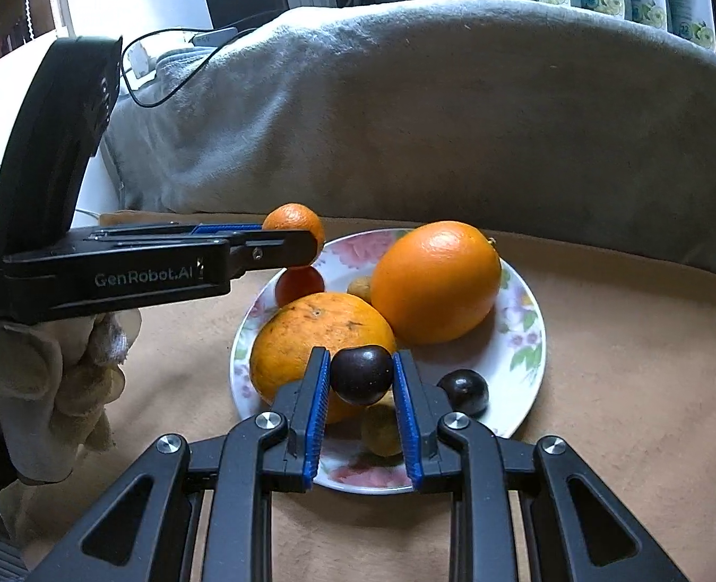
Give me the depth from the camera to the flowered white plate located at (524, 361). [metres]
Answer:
It's about 0.149 metres away.
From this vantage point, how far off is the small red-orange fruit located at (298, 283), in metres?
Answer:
0.195 metres or so.
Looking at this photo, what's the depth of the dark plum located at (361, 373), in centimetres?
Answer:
The dark plum located at (361, 373) sits about 11.2 centimetres away.
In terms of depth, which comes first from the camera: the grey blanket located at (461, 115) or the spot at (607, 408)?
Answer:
The spot at (607, 408), by the look of it.
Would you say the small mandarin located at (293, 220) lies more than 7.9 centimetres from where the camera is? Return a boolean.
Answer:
true
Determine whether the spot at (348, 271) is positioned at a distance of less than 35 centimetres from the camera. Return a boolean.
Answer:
true
